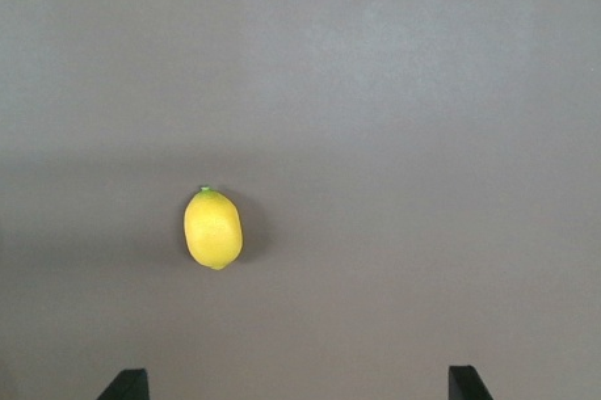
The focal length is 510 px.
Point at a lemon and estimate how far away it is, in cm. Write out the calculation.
Position in the image: (213, 220)
Endpoints: (205, 186), (219, 269)
Apparent size = √((219 − 205)² + (269 − 186)²) = 84 px
Physical size ≈ 9.3 cm
Depth = focal length × physical size ÷ apparent size = 510 × 9.3 ÷ 84 = 56.5 cm
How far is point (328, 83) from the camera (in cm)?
58.0
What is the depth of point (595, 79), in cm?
59.9
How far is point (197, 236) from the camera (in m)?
0.54
